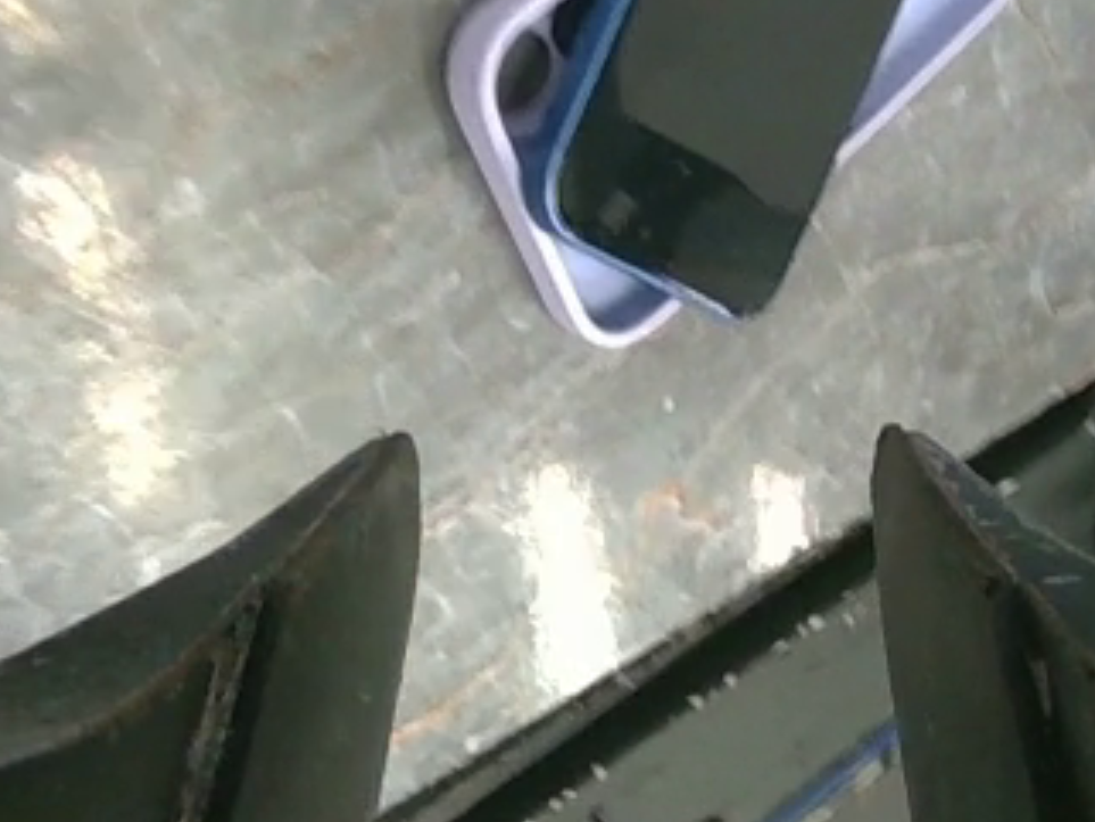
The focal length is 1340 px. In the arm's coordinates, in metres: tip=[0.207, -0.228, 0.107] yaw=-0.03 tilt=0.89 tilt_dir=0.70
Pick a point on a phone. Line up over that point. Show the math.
Phone: pixel (741, 15)
Spot straight below the gripper: (239, 261)
Offset right in the picture ≈ 0.094 m
Offset up in the picture ≈ 0.033 m
Picture right, in the arm's axes = (cos(yaw), sin(yaw)) = (cos(-0.03), sin(-0.03)) = (1.000, -0.030)
Picture up, in the arm's axes = (-sin(yaw), cos(yaw)) = (0.030, 1.000)
Move = offset right · picture right + offset up · picture up = 0.094 · (1.000, -0.030) + 0.033 · (0.030, 1.000) = (0.095, 0.030) m
Goal = tip + move = (0.207, -0.228) + (0.095, 0.030) = (0.302, -0.198) m
Distance to move = √(0.095² + 0.030²) = 0.100 m
Lined up already (within 0.02 m)? 0.100 ≥ 0.02, so no
